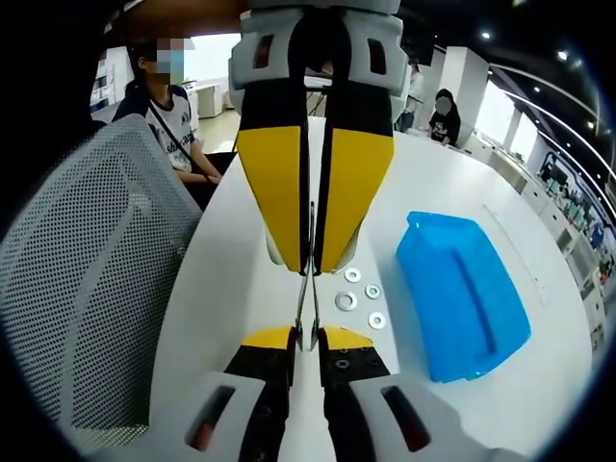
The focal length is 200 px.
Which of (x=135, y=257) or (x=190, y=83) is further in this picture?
(x=190, y=83)

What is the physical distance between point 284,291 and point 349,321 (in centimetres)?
6.2

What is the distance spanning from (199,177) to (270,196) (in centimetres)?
74.6

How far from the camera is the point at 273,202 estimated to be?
6.1 cm

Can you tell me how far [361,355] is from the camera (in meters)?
0.07

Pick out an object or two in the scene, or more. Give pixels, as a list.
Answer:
- tweezers [316, 297]

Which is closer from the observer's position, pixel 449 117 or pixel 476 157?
pixel 449 117

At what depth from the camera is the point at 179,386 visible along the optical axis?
0.10 meters

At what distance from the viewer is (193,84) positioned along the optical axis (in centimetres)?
285.0

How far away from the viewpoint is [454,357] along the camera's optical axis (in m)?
0.13

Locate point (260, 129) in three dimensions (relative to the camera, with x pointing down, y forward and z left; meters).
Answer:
(-0.033, 0.057, 0.016)

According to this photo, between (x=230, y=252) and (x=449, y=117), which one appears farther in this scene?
(x=449, y=117)

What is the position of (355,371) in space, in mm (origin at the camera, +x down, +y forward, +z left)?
(51, 63, -17)

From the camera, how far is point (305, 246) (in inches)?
2.65

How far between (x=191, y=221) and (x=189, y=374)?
6.93 inches

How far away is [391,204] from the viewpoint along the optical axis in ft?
0.94

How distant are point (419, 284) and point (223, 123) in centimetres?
375.9

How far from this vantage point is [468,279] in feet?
0.64
